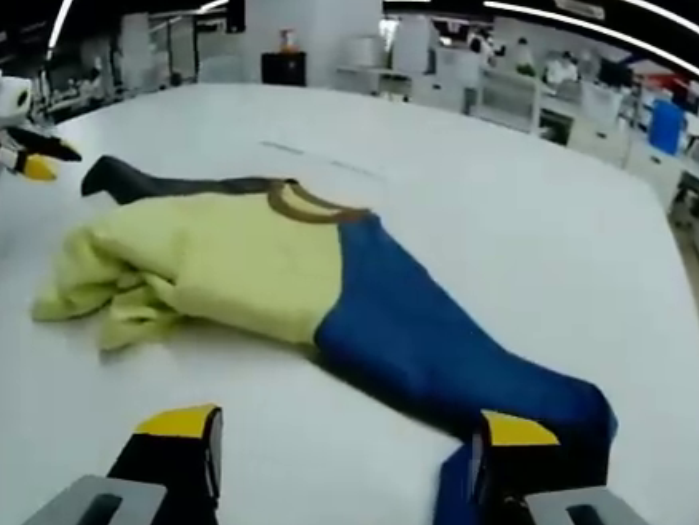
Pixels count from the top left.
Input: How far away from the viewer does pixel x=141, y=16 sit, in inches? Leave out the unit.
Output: 142.5
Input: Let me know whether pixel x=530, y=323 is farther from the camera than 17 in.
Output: nope
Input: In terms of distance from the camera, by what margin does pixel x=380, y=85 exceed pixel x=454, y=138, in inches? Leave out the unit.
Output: 79.5
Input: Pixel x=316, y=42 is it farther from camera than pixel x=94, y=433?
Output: yep
